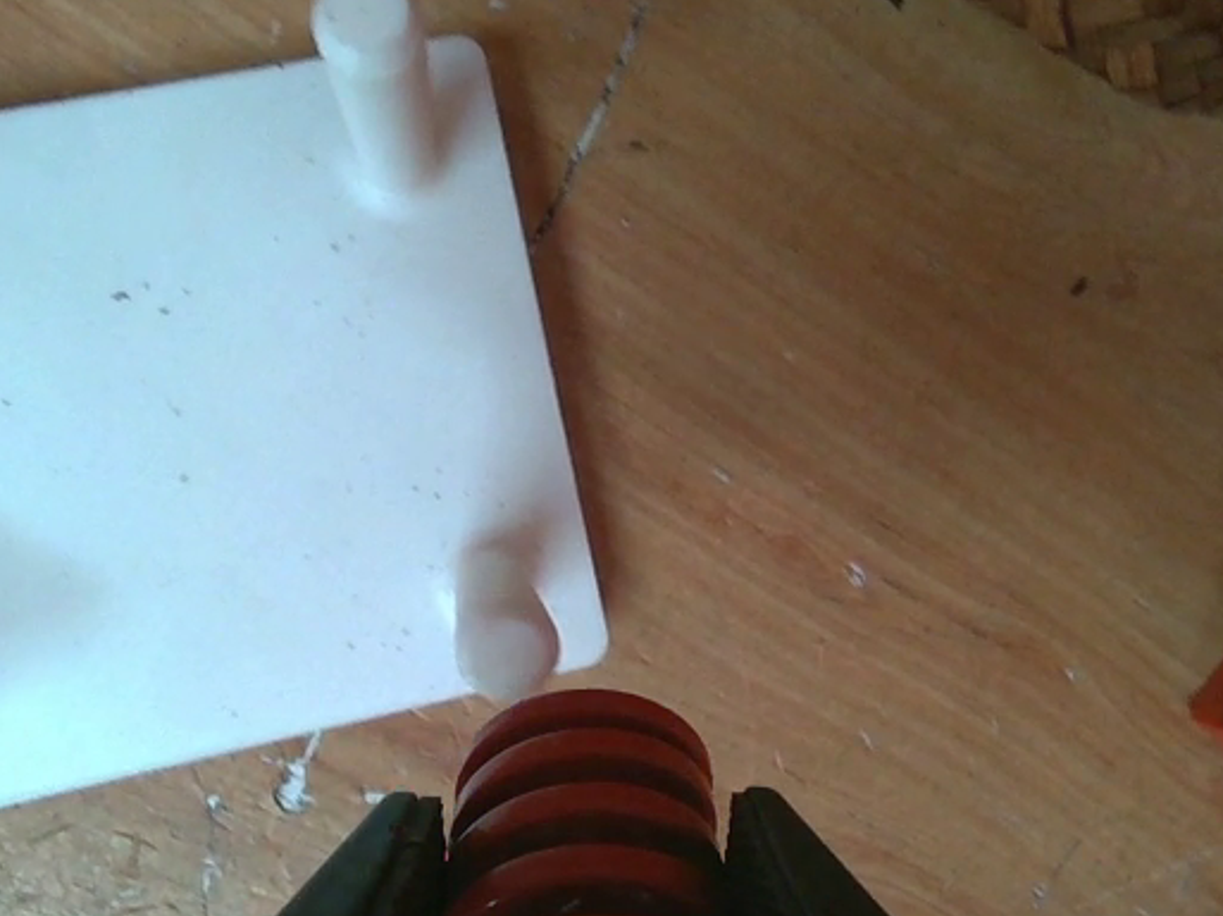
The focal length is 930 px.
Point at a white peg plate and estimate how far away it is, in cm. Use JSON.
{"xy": [137, 423], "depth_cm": 16.6}
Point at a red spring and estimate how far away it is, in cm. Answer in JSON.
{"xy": [582, 781], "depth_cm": 9.0}
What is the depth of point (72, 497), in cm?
16.5
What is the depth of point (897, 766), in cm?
20.7
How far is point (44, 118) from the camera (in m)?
0.159
